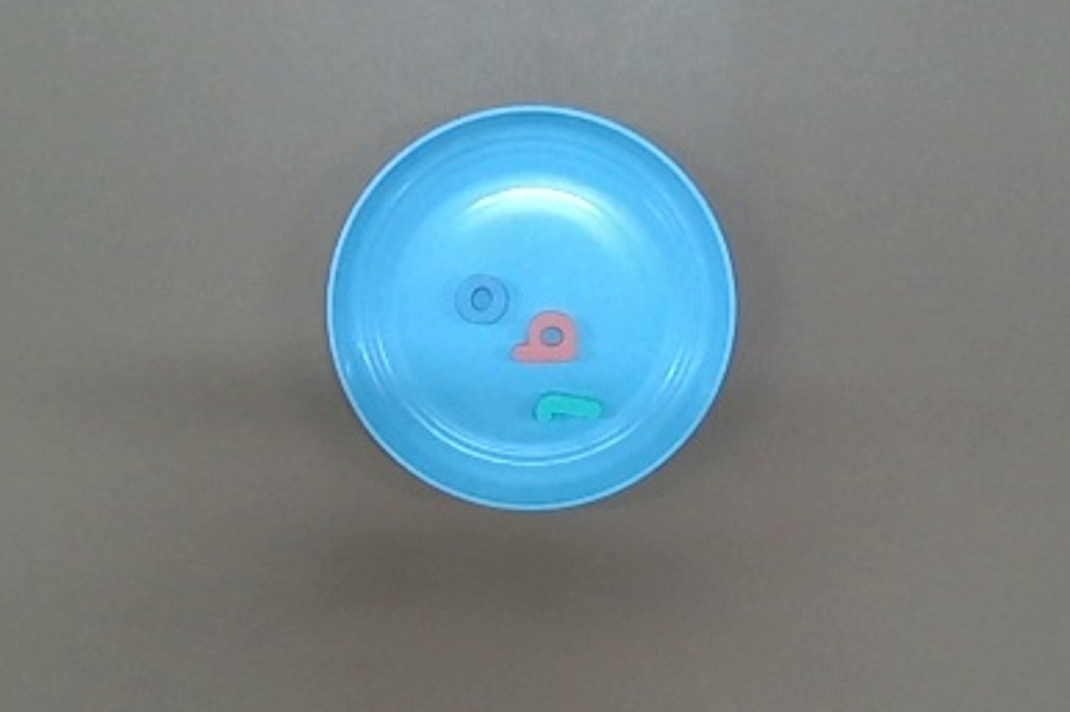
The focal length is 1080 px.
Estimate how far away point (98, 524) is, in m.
0.563
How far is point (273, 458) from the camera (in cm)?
55.8
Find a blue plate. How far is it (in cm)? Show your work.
Pixel: (533, 308)
Opposite edges: (328, 307), (735, 307)
Span in the image = 735 - 328 = 407 px
Physical span ≈ 19.8 cm
Depth = focal length × physical span / span in the image = 1080 × 19.8 / 407 = 52.5 cm
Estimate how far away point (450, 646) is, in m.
0.583
